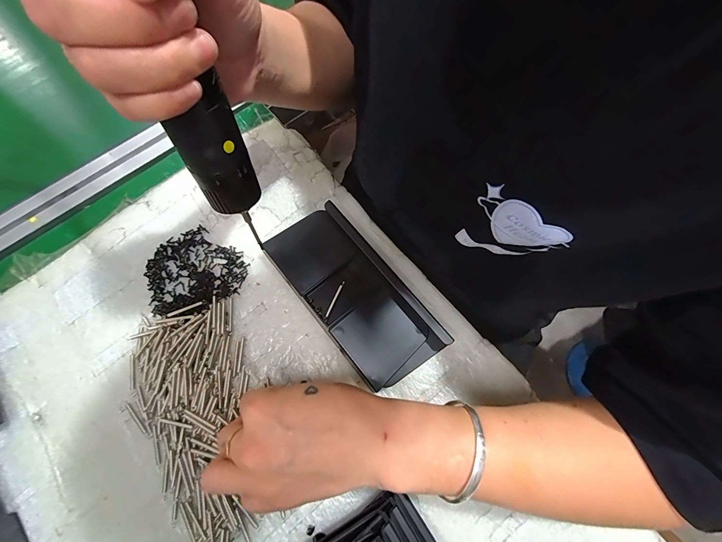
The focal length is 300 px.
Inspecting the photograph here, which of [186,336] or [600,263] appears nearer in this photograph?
[600,263]

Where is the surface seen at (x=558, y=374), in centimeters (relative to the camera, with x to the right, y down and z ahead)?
(65.7, 34.3, 101.5)

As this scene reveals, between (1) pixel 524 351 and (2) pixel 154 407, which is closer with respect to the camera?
(2) pixel 154 407

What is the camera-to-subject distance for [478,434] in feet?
0.582

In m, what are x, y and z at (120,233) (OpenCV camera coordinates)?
(-0.243, -0.038, 0.308)

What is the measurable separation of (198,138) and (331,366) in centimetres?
20.2

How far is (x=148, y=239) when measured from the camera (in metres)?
0.306

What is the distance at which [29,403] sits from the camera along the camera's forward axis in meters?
0.267

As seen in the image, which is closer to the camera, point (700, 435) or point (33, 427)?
point (700, 435)

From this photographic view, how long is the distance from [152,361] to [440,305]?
26.2cm

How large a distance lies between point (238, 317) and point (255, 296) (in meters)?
0.025

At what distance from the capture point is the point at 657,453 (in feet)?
0.534

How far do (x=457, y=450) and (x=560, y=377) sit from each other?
3.490 feet

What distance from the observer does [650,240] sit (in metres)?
0.157

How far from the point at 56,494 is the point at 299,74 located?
385 millimetres

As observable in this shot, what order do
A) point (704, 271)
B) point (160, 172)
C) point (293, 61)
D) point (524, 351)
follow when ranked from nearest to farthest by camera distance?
point (704, 271) → point (293, 61) → point (160, 172) → point (524, 351)

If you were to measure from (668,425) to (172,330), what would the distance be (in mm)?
351

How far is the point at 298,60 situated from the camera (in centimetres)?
21.7

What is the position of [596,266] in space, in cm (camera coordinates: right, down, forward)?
(14.4, -0.2, 18.7)

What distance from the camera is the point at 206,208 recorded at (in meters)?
0.317

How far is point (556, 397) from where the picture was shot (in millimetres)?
970

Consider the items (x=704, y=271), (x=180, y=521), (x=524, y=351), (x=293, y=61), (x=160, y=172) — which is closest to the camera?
(x=704, y=271)

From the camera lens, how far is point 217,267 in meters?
0.299
